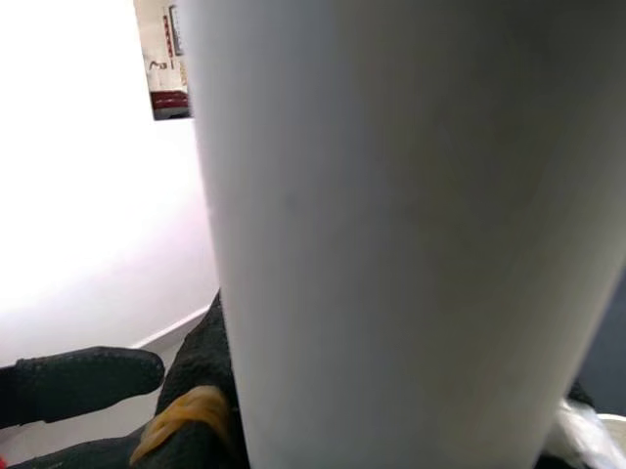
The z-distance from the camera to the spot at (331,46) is 38 millimetres.
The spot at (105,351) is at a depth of 176 millimetres.
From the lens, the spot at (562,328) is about 52 millimetres away.
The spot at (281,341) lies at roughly 54 millimetres from the camera.
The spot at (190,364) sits 66 millimetres from the camera.
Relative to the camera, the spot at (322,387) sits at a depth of 54 millimetres.
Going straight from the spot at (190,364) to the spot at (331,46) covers 55 millimetres.
